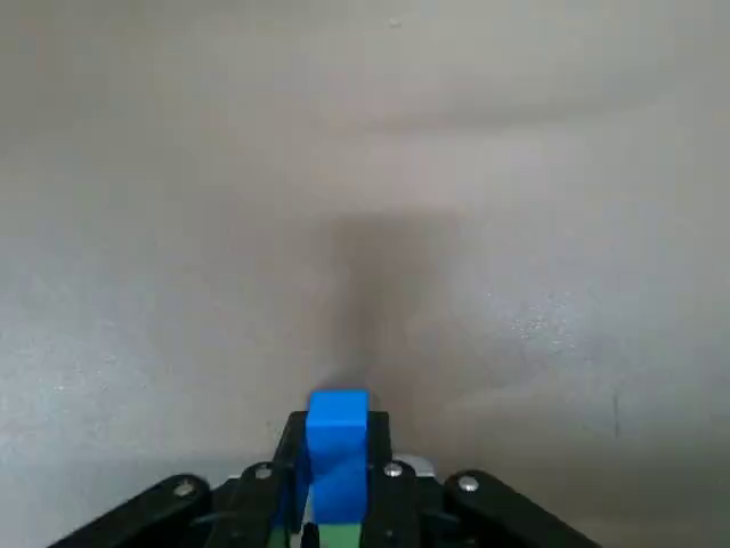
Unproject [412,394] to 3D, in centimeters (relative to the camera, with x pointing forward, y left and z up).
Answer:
(15.8, -1.6, -4.2)

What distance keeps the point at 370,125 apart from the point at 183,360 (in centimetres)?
10.2

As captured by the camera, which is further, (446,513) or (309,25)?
(309,25)

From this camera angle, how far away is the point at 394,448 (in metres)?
0.163

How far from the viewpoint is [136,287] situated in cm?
14.9

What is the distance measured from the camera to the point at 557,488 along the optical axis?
0.168m

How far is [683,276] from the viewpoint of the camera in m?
0.148

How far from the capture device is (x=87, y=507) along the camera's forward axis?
16.9 cm

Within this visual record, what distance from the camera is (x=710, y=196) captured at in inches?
5.58

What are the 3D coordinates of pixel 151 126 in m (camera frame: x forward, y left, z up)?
(0.136, 0.067, 0.047)

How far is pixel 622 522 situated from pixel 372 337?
125 millimetres

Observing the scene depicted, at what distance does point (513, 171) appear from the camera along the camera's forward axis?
0.140 m

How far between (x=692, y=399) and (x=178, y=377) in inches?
7.31

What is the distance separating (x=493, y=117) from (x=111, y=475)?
187 millimetres

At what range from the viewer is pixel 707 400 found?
15.9cm

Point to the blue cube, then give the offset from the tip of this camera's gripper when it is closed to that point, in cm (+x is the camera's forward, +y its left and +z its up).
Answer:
(338, 424), offset (-2.3, 0.0, 1.0)

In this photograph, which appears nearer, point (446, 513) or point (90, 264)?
point (446, 513)

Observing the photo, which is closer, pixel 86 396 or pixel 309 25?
pixel 309 25
